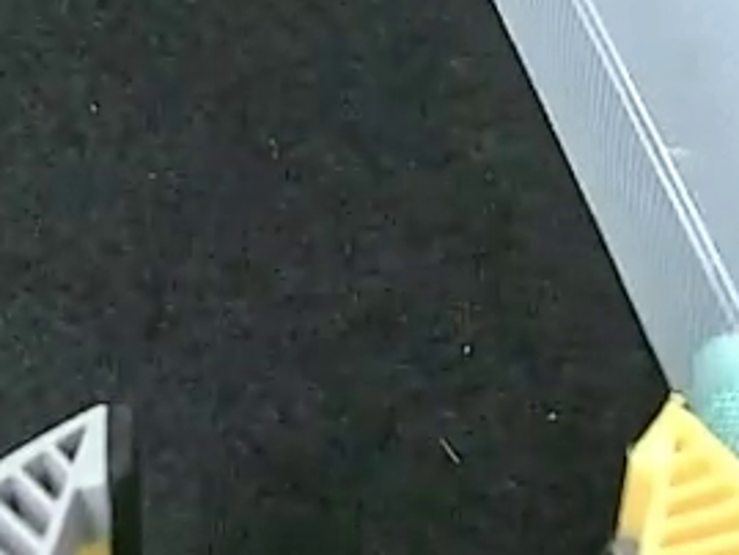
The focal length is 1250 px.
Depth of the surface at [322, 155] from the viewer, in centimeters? Approx. 21.5 centimeters
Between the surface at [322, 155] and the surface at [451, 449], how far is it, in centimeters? Approx. 5.5 centimeters
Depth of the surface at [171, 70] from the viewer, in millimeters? Approx. 216 millimeters
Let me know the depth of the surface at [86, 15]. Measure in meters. Approx. 0.218 meters
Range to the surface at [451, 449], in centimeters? Approx. 19.4 centimeters
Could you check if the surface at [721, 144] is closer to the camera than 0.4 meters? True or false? True
